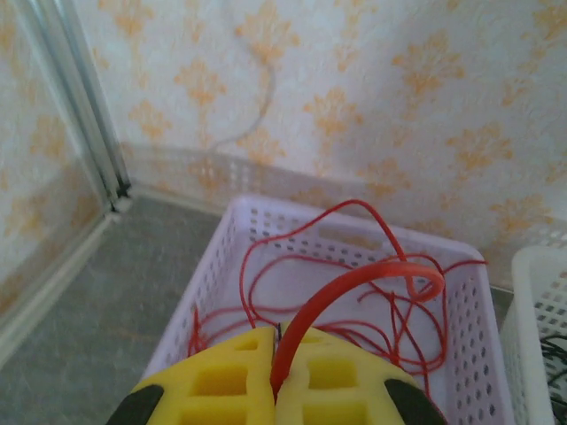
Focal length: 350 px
Between the surface at (14, 213) and the surface at (519, 80), the one that comes first in depth is the surface at (519, 80).
The extra depth of the surface at (303, 74) over the surface at (177, 345) is 5.2 cm.
Taking depth into account, the surface at (14, 213) and the surface at (548, 54) are 52.1 cm apart.
The distance between the lens and the surface at (550, 141) is 30.0 cm.
The distance between the lens and the surface at (252, 261) is 40.3 cm.
The photo places the surface at (548, 54) at a depth of 25.9 cm.
